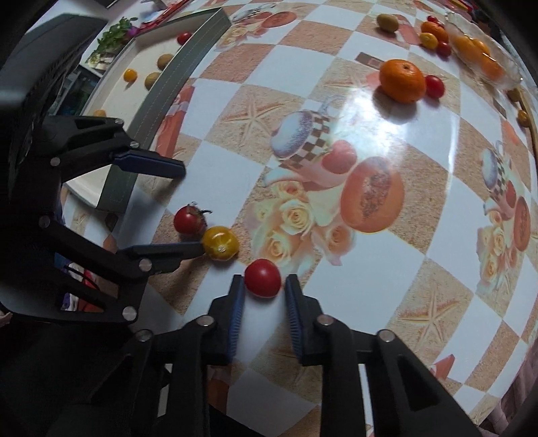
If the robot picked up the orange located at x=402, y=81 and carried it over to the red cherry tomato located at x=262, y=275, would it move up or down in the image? down
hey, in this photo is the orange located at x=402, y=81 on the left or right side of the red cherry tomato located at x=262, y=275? right
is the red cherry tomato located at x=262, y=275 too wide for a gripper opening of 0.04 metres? no
